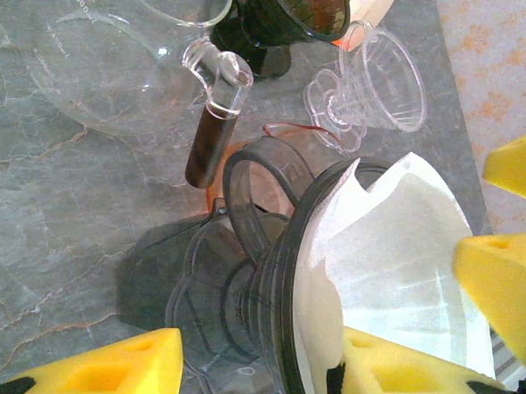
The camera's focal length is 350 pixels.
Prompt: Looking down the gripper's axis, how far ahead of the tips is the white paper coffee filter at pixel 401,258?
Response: 5.6 cm.

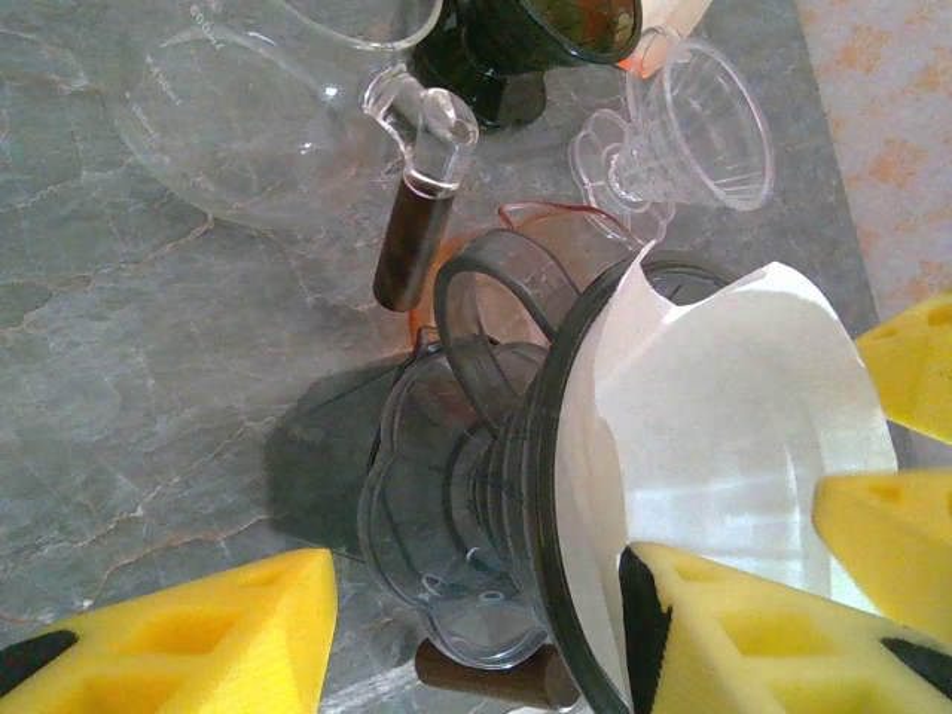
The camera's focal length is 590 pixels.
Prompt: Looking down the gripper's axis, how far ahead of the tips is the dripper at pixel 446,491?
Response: 6.5 cm.

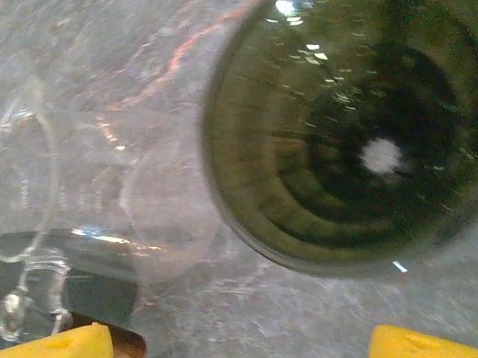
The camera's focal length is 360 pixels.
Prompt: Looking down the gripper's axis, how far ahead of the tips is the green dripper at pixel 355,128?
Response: 10.3 cm.

